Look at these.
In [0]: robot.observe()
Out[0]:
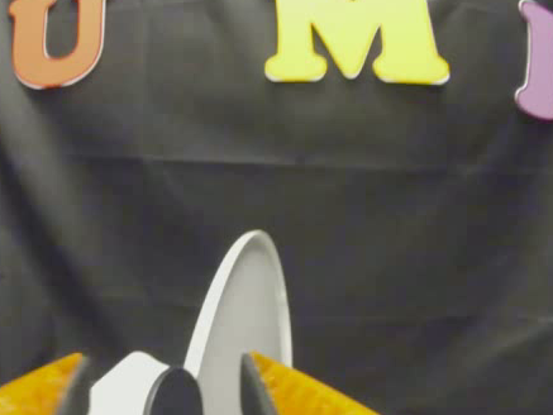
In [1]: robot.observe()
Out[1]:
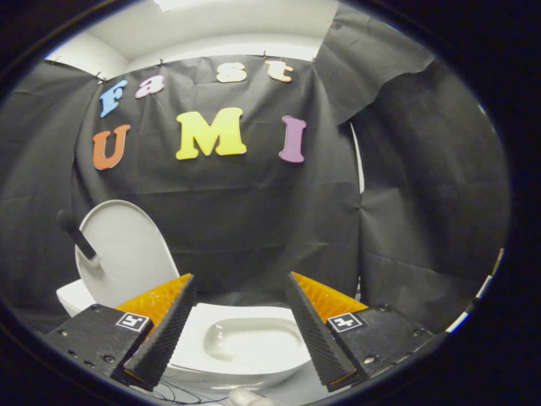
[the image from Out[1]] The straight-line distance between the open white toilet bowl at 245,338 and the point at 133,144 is 121.4 cm.
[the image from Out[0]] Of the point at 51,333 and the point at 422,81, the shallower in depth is the point at 422,81.
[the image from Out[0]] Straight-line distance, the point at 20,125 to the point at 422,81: 95.4 cm.
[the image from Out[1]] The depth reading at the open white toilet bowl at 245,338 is 37.6 cm.
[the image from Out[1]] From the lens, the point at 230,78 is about 84.6 cm away.
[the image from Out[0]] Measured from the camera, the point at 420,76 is 77.1 cm away.
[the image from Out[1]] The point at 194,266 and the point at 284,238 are 57.0 cm apart.
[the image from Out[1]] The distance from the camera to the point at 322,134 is 94.4 cm.
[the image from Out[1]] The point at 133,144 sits 79.5 cm from the camera.
